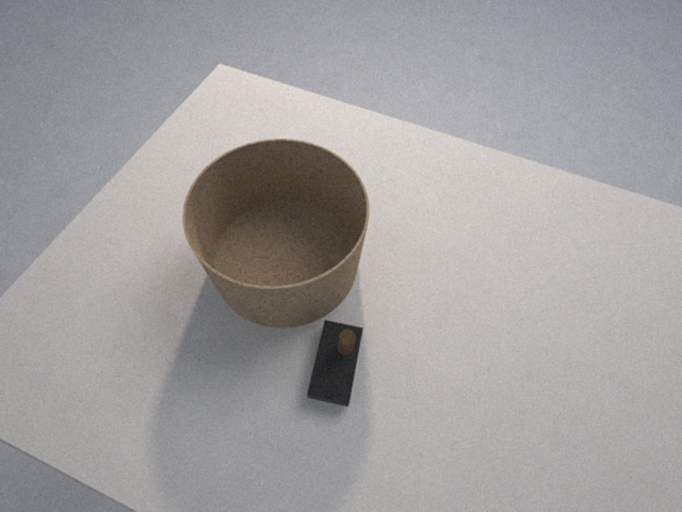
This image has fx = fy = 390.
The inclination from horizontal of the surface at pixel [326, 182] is 89 deg.
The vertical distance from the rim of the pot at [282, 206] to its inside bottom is 95 mm.
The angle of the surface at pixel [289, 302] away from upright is 1 deg.
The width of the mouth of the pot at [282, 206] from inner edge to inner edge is 164 mm.
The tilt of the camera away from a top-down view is 30 deg.
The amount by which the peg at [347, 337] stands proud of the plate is 34 mm.
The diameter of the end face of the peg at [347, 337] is 15 mm.
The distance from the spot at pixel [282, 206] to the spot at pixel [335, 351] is 192 mm.
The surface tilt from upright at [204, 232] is 1 deg.
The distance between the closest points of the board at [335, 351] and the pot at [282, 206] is 9 mm.
